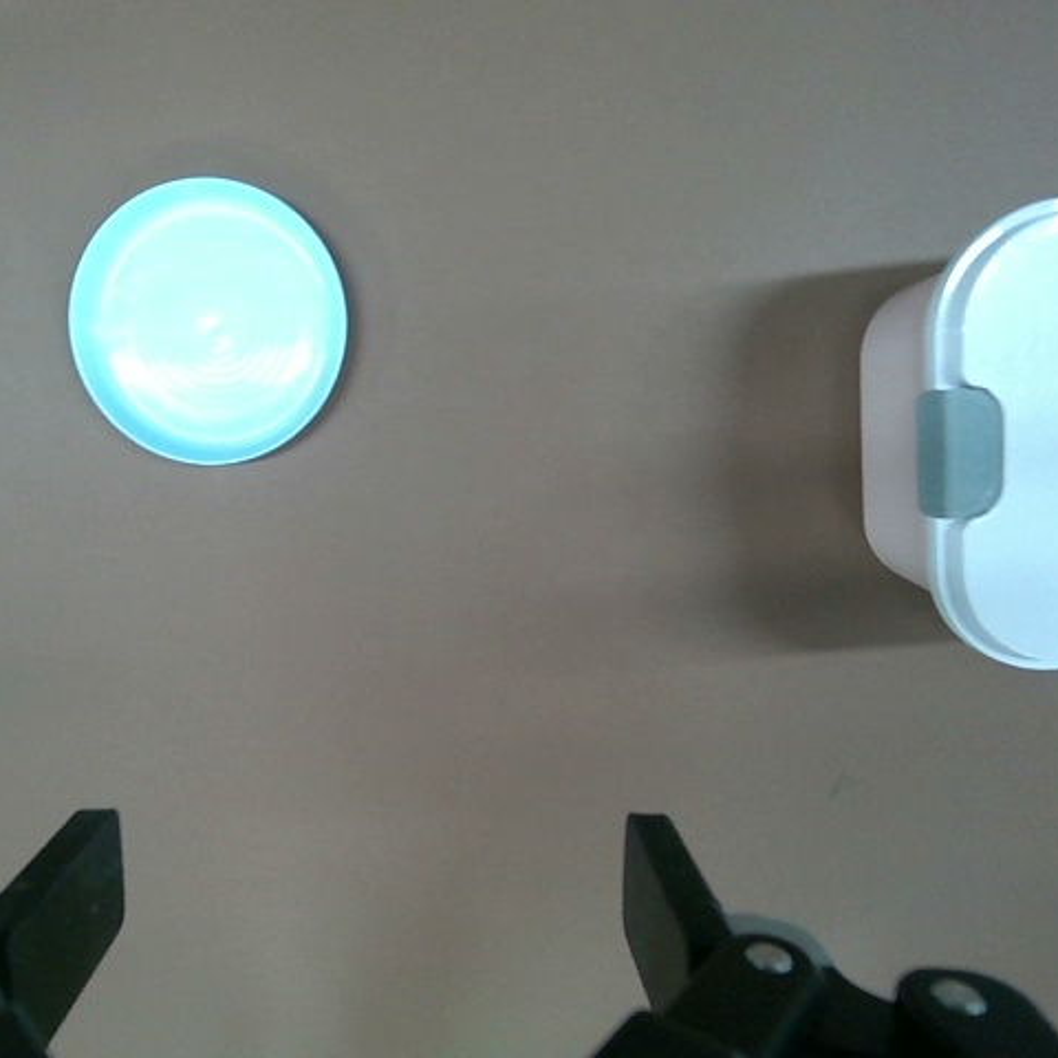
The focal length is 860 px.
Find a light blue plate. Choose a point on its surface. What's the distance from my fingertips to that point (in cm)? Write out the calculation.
Where the fingertips would meet: pixel (372, 861), depth ≈ 16.4 cm
Light blue plate: pixel (206, 320), depth ≈ 57.4 cm
Ahead = object depth − fingertip depth = 57.4 − 16.4 = 41.0 cm
Right of the fingertips ≈ -13.7 cm
Down from the fingertips ≈ -20.9 cm
Total distance = √(ahead² + right² + down²) = √(41.0² + (-13.7)² + (-20.9)²) = 48.0 cm
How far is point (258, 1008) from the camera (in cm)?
65.7
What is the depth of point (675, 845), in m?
0.14
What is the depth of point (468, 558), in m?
0.60
